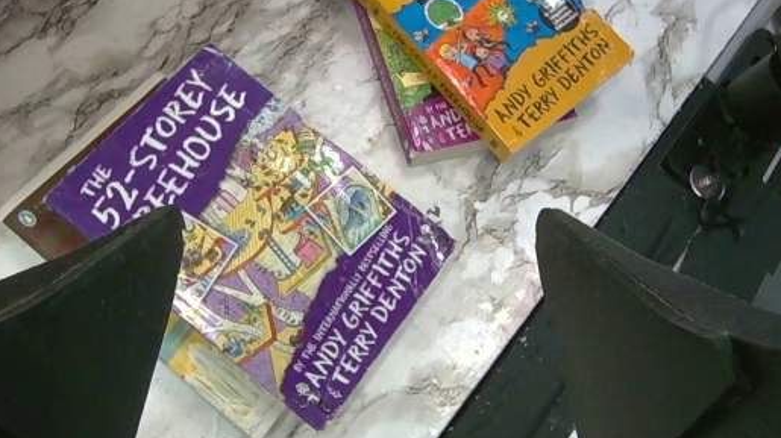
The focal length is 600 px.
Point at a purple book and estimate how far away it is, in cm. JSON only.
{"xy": [308, 261], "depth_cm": 33.6}
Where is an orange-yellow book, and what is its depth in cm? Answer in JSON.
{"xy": [473, 2], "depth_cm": 43.5}
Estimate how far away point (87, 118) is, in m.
0.390
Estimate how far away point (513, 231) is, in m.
0.421
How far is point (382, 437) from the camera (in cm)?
35.0
